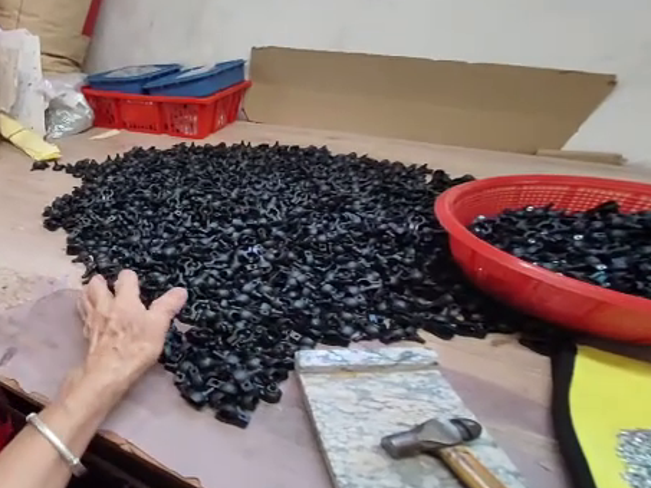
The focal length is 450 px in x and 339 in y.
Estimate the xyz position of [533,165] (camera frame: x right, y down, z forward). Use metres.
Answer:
(0.327, -0.177, 1.020)

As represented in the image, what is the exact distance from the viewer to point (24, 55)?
0.765 m

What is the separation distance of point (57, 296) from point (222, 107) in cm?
74.3

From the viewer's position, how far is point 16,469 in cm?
20.8

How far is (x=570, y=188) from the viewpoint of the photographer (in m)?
0.670

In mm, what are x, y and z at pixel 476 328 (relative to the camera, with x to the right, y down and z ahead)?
(124, 105, 494)

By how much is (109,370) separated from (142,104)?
83.6 centimetres

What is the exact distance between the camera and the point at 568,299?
450 millimetres

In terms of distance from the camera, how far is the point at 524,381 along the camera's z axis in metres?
0.452

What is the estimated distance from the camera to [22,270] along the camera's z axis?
435 mm

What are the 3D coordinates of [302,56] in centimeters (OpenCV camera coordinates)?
(-6.2, -50.1, 101.4)

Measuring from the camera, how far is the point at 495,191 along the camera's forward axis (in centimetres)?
63.3

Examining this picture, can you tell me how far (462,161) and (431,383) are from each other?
0.679m

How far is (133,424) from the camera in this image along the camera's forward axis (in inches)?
11.73

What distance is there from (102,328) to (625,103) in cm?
97.9

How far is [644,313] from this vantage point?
0.440 m
